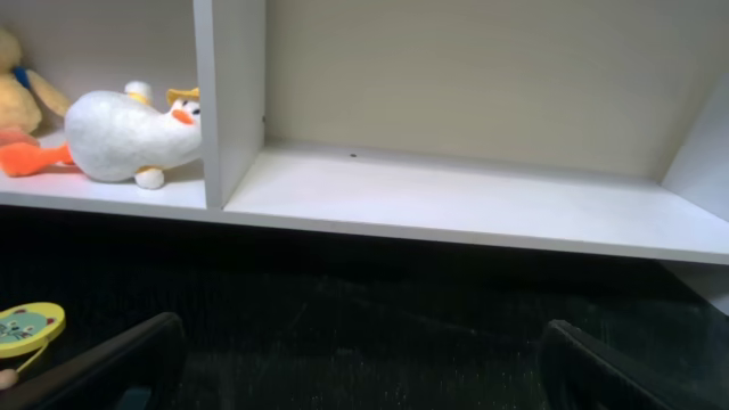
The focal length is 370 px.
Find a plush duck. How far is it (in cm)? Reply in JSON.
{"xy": [132, 141], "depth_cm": 29.1}
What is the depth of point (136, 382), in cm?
7.6
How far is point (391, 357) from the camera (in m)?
0.306
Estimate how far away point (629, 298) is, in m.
0.413
